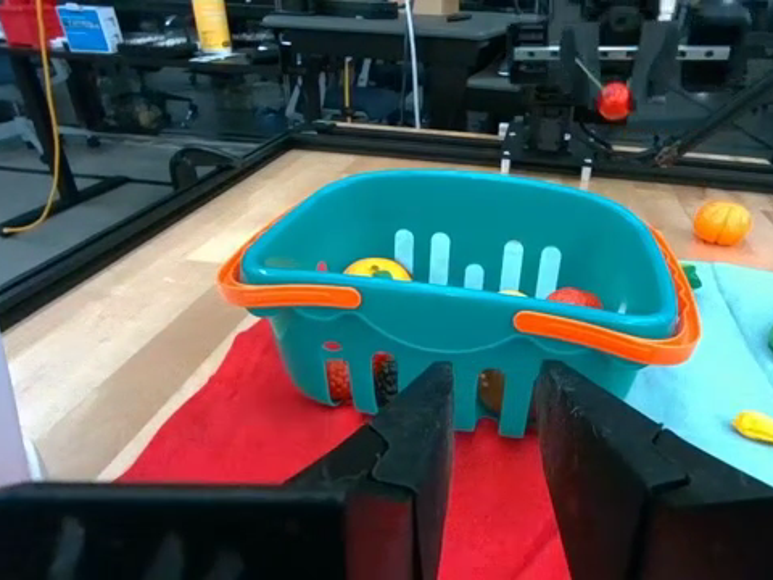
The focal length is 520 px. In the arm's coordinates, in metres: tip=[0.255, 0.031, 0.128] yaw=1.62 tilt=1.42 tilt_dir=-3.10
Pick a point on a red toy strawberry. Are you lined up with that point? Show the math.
Red toy strawberry: pixel (337, 368)
Where the gripper would land if lowered vertically: below the picture
Offset right in the picture ≈ -0.065 m
Offset up in the picture ≈ 0.136 m
Picture right, in the arm's axes = (cos(yaw), sin(yaw)) = (cos(1.62), sin(1.62)) = (-0.049, 0.999)
Picture up, in the arm's axes = (-sin(yaw), cos(yaw)) = (-0.999, -0.049)
Move = offset right × picture right + offset up × picture up = -0.065 × (-0.049, 0.999) + 0.136 × (-0.999, -0.049) = (-0.133, -0.072) m
Target = tip + move = (0.255, 0.031) + (-0.133, -0.072) = (0.122, -0.041) m
Length of the move = √((-0.133)² + (-0.072)²) = 0.151 m
Lined up (within 0.02 m)? 0.151 ≥ 0.02, so no
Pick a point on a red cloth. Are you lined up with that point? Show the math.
Red cloth: pixel (250, 432)
Where the gripper would land if lowered vertically: below the picture
Offset right in the picture ≈ -0.113 m
Offset up in the picture ≈ 0.126 m
Picture right, in the arm's axes = (cos(yaw), sin(yaw)) = (cos(1.62), sin(1.62)) = (-0.049, 0.999)
Picture up, in the arm's axes = (-sin(yaw), cos(yaw)) = (-0.999, -0.049)
Move = offset right × picture right + offset up × picture up = -0.113 × (-0.049, 0.999) + 0.126 × (-0.999, -0.049) = (-0.120, -0.119) m
Target = tip + move = (0.255, 0.031) + (-0.120, -0.119) = (0.135, -0.088) m
Length of the move = √((-0.120)² + (-0.119)²) = 0.169 m
Lined up (within 0.02 m)? 0.169 ≥ 0.02, so no
